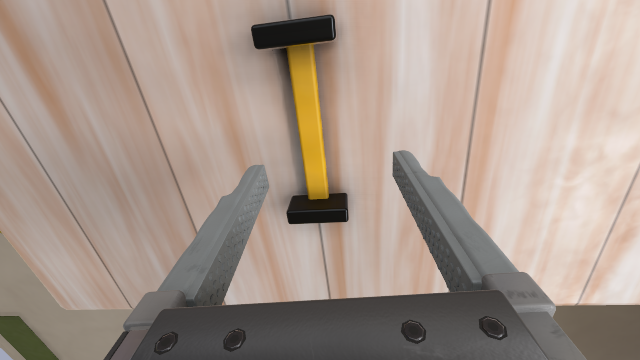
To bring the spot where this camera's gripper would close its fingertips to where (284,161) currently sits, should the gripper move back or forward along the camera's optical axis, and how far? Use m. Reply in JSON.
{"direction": "forward", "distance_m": 0.077}

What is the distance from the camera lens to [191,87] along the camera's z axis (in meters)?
0.22

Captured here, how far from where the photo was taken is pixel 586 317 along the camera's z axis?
140.6 centimetres

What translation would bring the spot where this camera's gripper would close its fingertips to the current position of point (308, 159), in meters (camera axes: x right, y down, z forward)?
(-0.016, -0.011, 0.062)

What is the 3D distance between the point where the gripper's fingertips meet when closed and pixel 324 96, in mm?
79

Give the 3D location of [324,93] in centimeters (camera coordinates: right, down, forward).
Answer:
(0.4, -7.2, 21.5)

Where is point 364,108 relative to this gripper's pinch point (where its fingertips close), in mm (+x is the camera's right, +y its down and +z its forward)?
(32, -53, 50)

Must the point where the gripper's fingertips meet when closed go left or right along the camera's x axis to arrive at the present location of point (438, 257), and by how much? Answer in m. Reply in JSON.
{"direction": "right", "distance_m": 0.038}

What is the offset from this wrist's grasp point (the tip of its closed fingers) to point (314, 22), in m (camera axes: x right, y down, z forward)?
(-0.009, -0.094, -0.002)

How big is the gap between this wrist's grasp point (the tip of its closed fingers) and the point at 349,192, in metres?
0.09

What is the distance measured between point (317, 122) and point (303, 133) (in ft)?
0.05

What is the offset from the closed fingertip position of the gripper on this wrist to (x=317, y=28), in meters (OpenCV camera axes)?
(-0.007, -0.091, -0.001)

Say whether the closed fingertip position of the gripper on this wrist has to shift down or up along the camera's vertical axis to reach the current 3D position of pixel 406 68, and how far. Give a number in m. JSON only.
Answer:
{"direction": "up", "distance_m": 0.080}

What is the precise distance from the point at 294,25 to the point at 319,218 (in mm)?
150

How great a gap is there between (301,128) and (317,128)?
13 millimetres

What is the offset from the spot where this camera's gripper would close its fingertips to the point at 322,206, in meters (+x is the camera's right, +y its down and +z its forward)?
(-0.003, 0.030, 0.066)

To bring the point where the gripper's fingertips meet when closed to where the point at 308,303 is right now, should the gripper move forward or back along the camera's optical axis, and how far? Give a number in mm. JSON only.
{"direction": "back", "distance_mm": 108}

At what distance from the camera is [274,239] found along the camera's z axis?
288 millimetres

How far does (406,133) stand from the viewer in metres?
0.22

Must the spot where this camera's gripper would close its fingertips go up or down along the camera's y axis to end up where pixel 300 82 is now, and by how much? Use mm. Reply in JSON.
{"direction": "up", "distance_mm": 69}
